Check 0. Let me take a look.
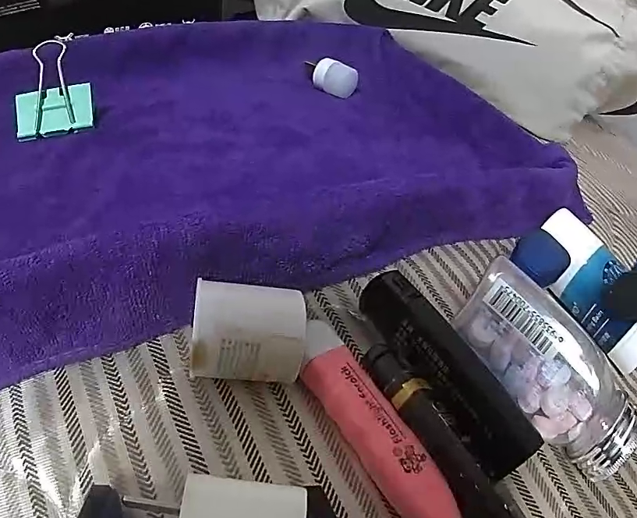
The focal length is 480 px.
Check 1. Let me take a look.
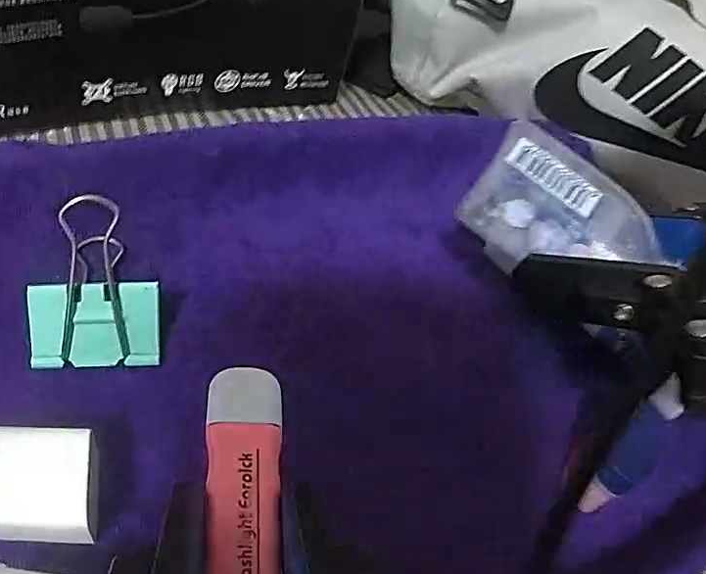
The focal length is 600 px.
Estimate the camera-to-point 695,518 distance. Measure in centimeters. 19.9
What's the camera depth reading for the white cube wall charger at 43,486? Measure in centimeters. 12.3
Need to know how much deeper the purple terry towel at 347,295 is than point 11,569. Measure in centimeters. 11.2
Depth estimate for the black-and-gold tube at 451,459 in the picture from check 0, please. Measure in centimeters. 12.2
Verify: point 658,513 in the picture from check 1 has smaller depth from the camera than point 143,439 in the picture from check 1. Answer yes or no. no
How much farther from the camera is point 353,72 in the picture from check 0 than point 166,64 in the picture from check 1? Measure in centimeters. 4.7
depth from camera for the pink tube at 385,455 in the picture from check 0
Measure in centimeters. 12.2
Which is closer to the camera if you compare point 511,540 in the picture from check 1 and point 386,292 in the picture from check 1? point 511,540 in the picture from check 1
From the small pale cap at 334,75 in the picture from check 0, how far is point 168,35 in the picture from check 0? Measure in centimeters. 10.7
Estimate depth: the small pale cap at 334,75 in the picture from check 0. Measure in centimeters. 29.3
